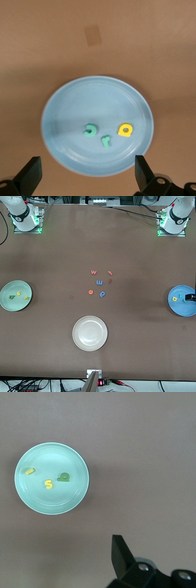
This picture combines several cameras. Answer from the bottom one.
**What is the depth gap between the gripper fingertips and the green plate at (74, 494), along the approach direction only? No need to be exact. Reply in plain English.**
For the fingertips to be even with the green plate at (74, 494), the arm must advance 37 cm.

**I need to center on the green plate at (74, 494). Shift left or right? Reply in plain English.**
Horizontally, the green plate at (74, 494) is offset from the gripper to the right.

